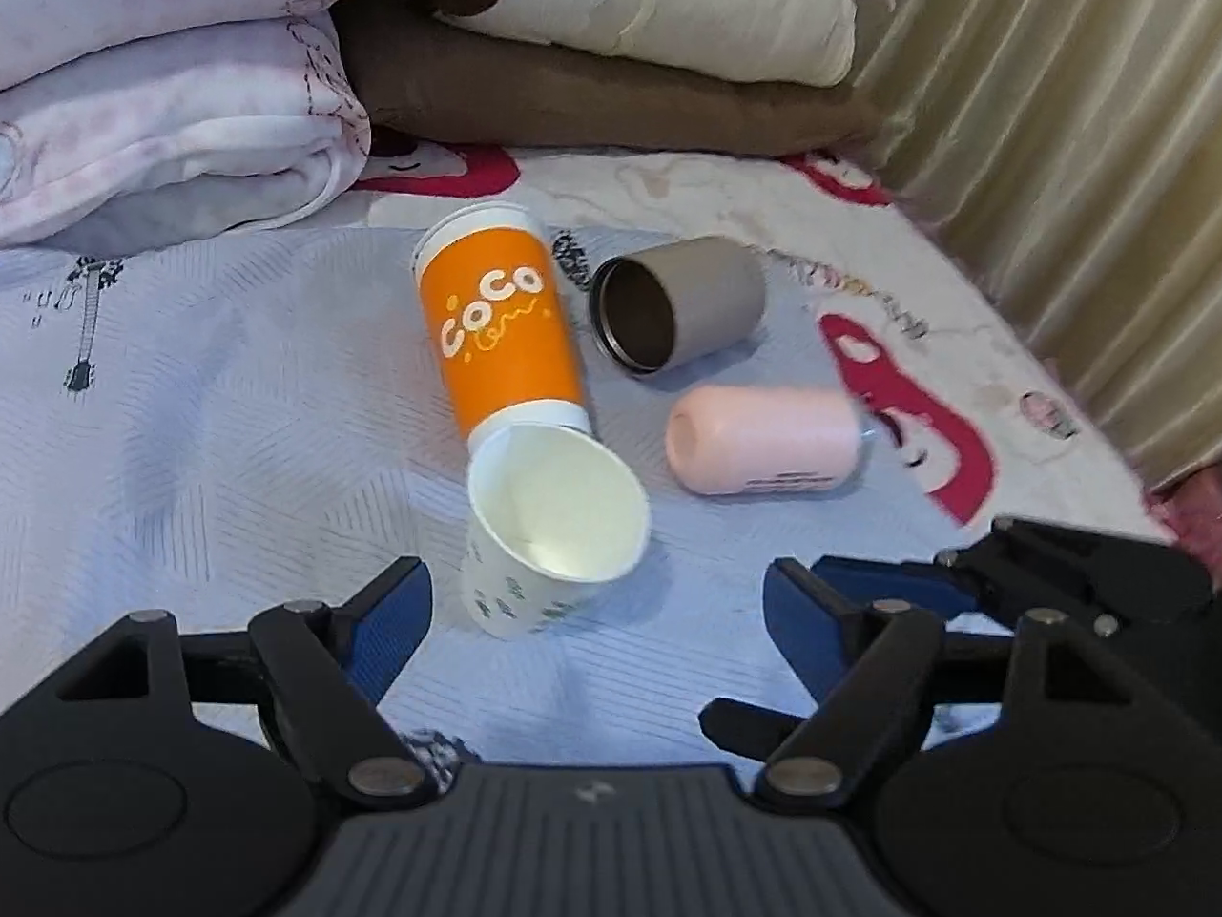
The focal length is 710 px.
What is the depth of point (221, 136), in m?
0.366
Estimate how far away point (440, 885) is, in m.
0.046
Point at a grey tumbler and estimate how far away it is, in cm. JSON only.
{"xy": [677, 302], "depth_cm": 39.5}
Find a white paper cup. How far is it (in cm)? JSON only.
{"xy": [548, 539], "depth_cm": 25.8}
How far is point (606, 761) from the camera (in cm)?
27.4
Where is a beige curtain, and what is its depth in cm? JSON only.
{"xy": [1134, 100], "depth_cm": 72.0}
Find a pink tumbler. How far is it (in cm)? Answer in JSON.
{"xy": [762, 441], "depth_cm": 36.3}
